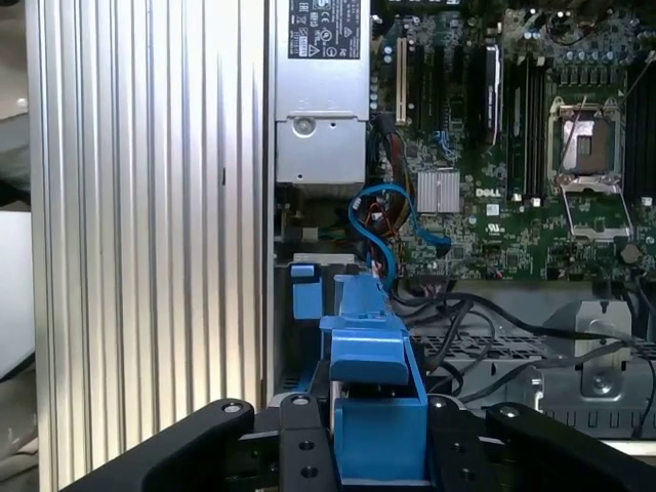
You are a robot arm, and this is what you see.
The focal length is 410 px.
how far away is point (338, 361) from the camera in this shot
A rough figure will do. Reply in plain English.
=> Close to 11 cm.
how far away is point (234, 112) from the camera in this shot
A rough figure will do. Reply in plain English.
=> Close to 45 cm.
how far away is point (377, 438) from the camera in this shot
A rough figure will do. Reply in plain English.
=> Close to 10 cm.
